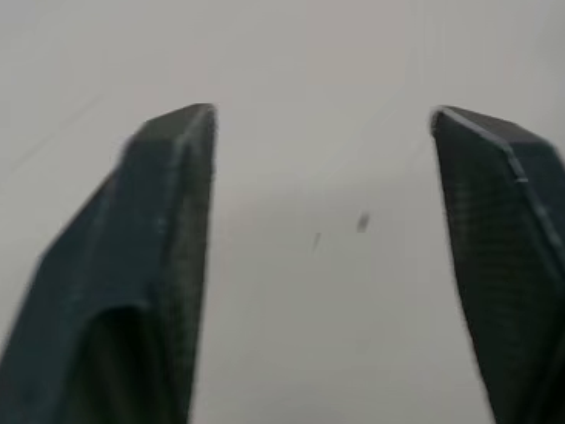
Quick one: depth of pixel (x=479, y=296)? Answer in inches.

It's roughly 3.1 inches from the lens.

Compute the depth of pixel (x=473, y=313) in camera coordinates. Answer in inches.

That's 3.2 inches.

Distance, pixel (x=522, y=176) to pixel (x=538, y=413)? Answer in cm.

My estimate is 2.7 centimeters.

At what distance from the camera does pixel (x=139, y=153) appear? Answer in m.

Roughly 0.072 meters.

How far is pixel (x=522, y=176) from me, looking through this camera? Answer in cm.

Maybe 6.7 centimeters.

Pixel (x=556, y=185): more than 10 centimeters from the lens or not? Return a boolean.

false

